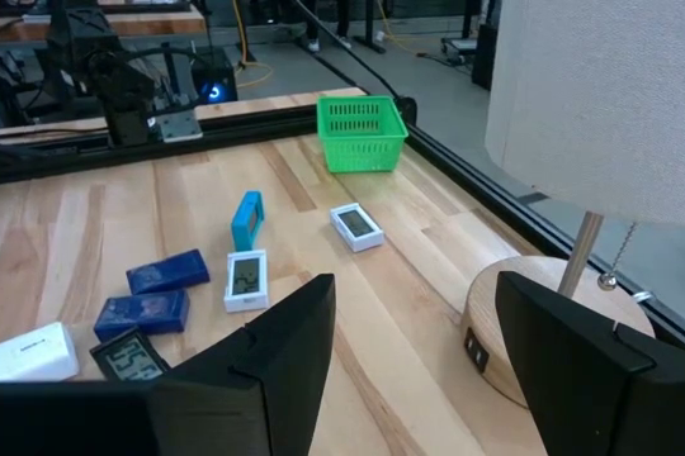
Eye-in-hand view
Operator: After the white block at (x=36, y=356) and the blue charger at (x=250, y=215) trade places, the white block at (x=36, y=356) ends up on which side of where it started in the image, left or right?
Robot: right
Operator: If the photo were read like a map with north at the top, which of the white block at (x=36, y=356) or the dark display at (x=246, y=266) would be further south?
Robot: the white block
Operator: An instruction says 'move ___ from the white block at (x=36, y=356) to reach the blue charger' in the camera's view. Which word would make it wrong, right or left?
Robot: left
Operator: A curtain is lowered over the photo from its top edge. Which of the dark display or the white block at (x=36, y=356) gets covered first?
Robot: the dark display
Operator: If the camera were focused on the white block at (x=36, y=356), would switching to the blue charger mean focusing farther away?
Robot: yes
